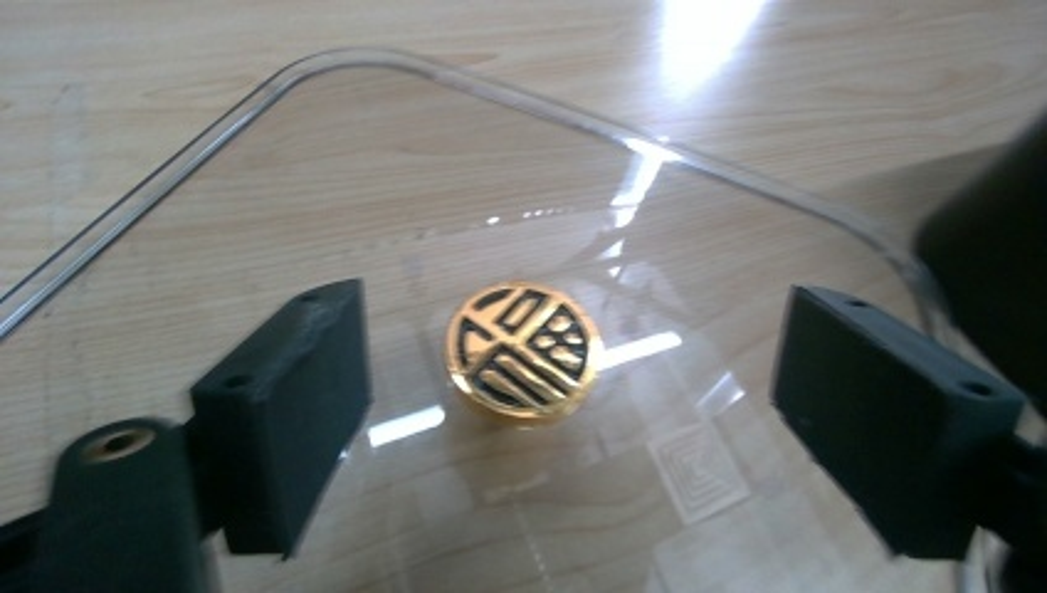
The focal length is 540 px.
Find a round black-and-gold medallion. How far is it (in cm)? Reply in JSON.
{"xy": [524, 344], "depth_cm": 11.3}
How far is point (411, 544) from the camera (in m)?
0.118
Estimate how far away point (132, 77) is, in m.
0.192
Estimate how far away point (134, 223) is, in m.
0.156
